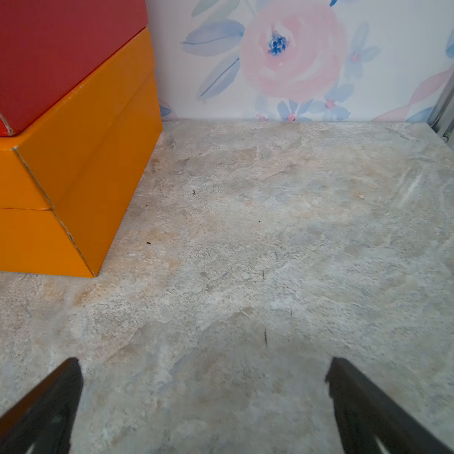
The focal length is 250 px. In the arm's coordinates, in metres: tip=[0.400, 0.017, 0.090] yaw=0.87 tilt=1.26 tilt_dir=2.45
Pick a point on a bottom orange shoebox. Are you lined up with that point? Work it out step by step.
Bottom orange shoebox: at (9, 204)
Spot straight below the gripper: (218, 421)
Gap right in the image ≈ -0.125 m
Gap up in the image ≈ 0.087 m
Image right, in the arm's axes = (cos(yaw), sin(yaw)) = (cos(0.87), sin(0.87)) = (0.645, 0.764)
Image up, in the arm's axes = (-sin(yaw), cos(yaw)) = (-0.764, 0.645)
Move = gap right × image right + gap up × image up = -0.125 × (0.645, 0.764) + 0.087 × (-0.764, 0.645) = (-0.147, -0.039) m
New position = tip + move = (0.400, 0.017) + (-0.147, -0.039) = (0.253, -0.022) m
Distance to move = √((-0.147)² + (-0.039)²) = 0.152 m
Lined up (within 0.02 m)? 0.152 ≥ 0.02, so no
